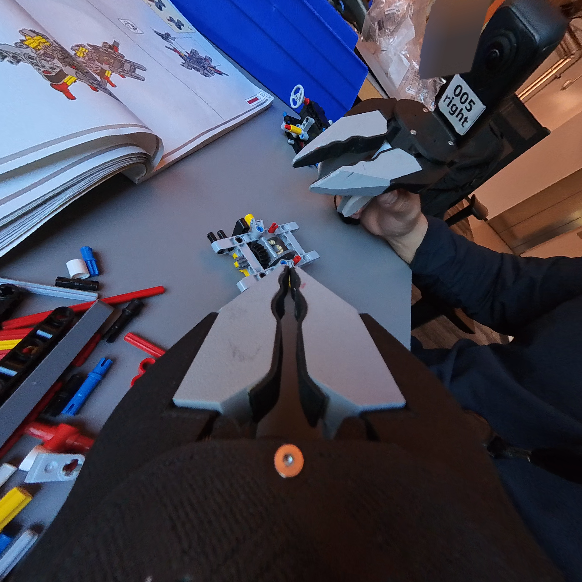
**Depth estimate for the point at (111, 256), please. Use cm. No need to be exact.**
14 centimeters.

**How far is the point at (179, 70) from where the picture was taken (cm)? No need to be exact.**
25 centimeters.

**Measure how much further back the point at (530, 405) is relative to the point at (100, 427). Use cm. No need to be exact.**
11 centimeters.

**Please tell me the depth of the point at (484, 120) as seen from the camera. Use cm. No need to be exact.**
20 centimeters.

